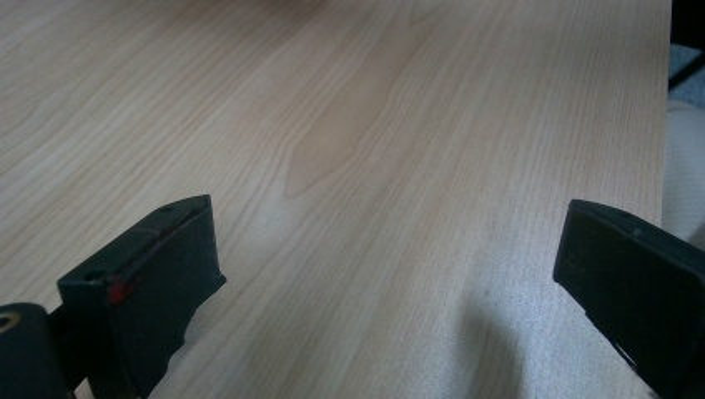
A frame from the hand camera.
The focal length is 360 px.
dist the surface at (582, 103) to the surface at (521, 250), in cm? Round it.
About 9 centimetres.
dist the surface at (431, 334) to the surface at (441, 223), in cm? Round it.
About 4 centimetres.
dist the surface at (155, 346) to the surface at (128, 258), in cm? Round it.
About 2 centimetres.
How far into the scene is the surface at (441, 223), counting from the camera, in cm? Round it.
About 13 centimetres.
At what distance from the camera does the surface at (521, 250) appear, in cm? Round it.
About 13 centimetres.
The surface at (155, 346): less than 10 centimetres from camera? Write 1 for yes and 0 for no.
1
